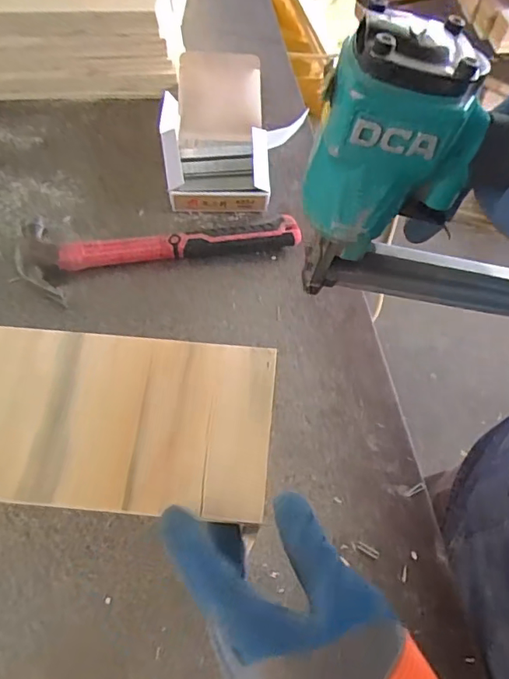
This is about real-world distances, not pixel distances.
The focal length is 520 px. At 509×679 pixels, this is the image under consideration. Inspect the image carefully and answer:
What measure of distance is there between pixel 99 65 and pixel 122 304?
1.245ft

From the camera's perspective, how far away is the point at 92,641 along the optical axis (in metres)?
0.435

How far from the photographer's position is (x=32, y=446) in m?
0.319

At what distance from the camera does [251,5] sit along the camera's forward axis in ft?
2.953

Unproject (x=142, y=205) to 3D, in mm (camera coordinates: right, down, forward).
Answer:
(-144, -173, 669)

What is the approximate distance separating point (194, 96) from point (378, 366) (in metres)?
0.470

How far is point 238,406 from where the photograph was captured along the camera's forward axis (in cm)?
33.4

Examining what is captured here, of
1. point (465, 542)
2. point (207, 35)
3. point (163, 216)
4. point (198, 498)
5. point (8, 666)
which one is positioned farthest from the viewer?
point (207, 35)

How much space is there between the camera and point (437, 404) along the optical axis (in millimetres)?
1371

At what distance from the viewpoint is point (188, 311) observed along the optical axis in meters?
0.589

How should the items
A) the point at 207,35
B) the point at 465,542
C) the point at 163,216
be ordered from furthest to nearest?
1. the point at 207,35
2. the point at 163,216
3. the point at 465,542

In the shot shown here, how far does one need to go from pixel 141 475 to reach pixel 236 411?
70mm

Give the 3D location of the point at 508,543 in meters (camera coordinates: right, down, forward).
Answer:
(0.217, 0.174, 0.442)

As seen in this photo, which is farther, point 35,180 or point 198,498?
point 35,180

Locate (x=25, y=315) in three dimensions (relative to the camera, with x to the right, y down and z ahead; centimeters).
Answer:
(-25.8, -2.7, 58.3)

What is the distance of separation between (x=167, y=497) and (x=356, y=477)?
0.255 metres

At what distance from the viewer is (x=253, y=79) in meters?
0.770

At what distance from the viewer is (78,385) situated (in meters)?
0.337

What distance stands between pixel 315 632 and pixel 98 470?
0.152 m

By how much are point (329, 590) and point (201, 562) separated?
0.222 ft

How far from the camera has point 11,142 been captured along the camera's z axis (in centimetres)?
73.3

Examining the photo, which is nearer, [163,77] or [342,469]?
[342,469]
